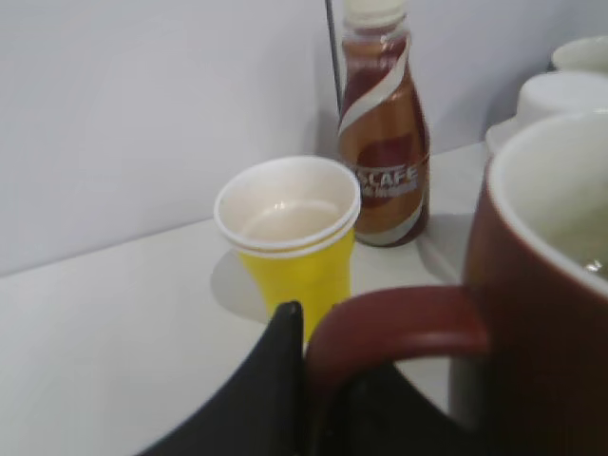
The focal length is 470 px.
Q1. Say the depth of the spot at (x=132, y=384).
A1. 256 mm

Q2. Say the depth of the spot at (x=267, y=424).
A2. 68 mm

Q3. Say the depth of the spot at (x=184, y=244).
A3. 344 mm

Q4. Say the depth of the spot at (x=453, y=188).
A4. 351 mm

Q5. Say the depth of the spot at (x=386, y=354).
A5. 74 mm

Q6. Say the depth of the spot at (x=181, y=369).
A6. 259 mm

